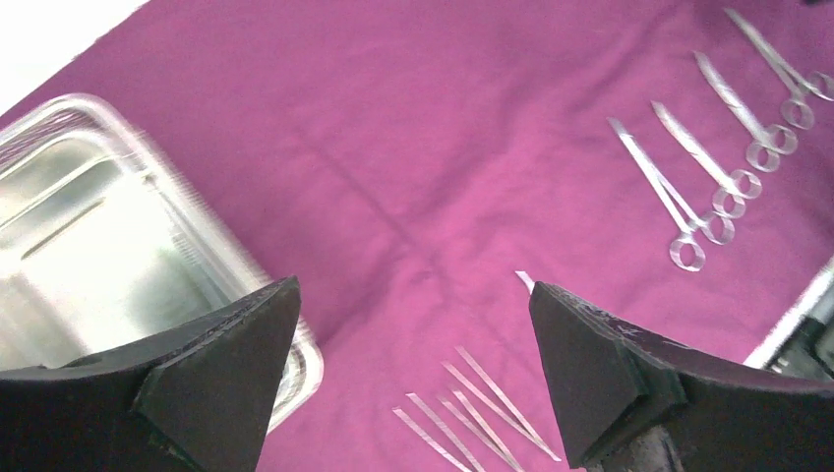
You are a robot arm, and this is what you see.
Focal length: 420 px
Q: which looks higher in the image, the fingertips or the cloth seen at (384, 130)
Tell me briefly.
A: The cloth seen at (384, 130) is higher in the image.
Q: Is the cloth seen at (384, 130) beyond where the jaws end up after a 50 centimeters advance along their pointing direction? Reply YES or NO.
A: NO
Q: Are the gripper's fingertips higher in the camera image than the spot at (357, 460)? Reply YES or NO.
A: YES.
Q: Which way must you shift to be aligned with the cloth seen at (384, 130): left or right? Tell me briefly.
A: The cloth seen at (384, 130) lies to the gripper's left.
